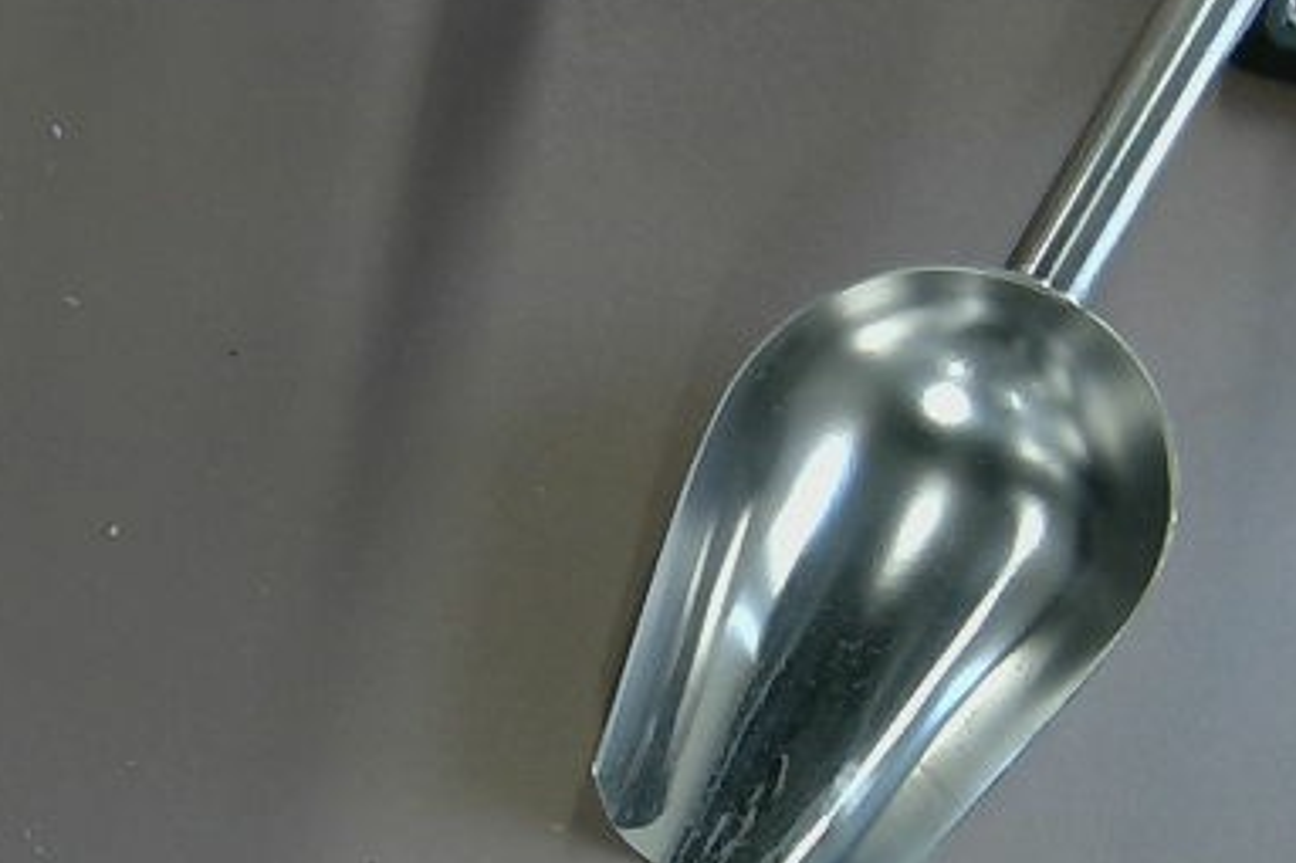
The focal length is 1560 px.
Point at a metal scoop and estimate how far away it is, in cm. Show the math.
Position in the image: (888, 610)
Endpoints: (851, 286), (1175, 502)
Span in pixels = sqrt((1175 - 851)**2 + (502 - 286)**2) = 389 px
Real span ~ 7.9 cm
Depth = focal length * real span / span in pixels = 1560 * 7.9 / 389 = 31.7 cm
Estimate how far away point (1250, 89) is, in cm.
36.3
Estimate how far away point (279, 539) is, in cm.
35.9
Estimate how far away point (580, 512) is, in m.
0.36
